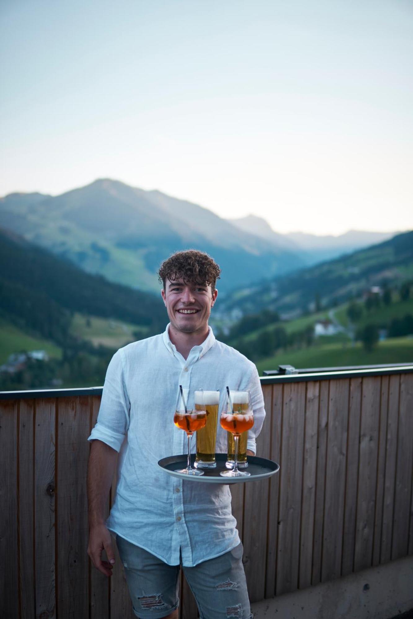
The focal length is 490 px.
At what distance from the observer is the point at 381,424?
10.00ft

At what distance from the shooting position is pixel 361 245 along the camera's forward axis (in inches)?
3130

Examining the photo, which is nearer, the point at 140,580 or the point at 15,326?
the point at 140,580

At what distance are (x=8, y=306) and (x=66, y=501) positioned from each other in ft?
165

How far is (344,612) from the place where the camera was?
3047 mm

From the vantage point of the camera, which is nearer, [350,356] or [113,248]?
[350,356]

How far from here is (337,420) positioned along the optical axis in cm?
287

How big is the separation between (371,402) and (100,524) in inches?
73.8

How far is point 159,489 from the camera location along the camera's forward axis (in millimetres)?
1719

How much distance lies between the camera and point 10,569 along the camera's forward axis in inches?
78.0

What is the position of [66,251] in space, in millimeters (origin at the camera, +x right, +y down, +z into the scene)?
(-19409, -8051, 67500)

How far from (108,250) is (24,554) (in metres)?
74.2

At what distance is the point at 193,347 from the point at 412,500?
2.28 m

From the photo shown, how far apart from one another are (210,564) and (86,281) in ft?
187

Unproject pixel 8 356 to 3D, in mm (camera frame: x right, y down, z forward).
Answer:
(-17329, 4102, 42562)

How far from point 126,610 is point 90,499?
0.88 meters

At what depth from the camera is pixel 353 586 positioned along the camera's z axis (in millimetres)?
3051

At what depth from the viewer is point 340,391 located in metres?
2.85

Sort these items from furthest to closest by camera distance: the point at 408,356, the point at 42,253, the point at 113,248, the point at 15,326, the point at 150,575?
the point at 113,248
the point at 42,253
the point at 15,326
the point at 408,356
the point at 150,575

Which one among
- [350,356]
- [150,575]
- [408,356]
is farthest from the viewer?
[350,356]

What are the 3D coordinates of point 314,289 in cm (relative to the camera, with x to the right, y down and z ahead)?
(1301, -237, 5878)

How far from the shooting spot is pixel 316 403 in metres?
2.77

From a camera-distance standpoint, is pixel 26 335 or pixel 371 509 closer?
pixel 371 509
